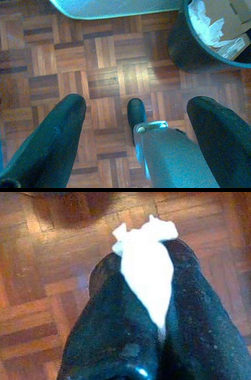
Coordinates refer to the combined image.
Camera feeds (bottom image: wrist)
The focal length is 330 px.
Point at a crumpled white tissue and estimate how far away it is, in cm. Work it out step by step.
Location: (146, 265)
Opposite edges: (121, 270), (172, 276)
Size in the image = √((172 − 121)² + (276 − 270)²) = 51 px
Physical size ≈ 1.0 cm
Depth = focal length × physical size ÷ size in the image = 330 × 1.0 ÷ 51 = 6.5 cm
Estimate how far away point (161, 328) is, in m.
0.060
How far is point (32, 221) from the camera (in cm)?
63.0
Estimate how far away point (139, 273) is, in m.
0.064
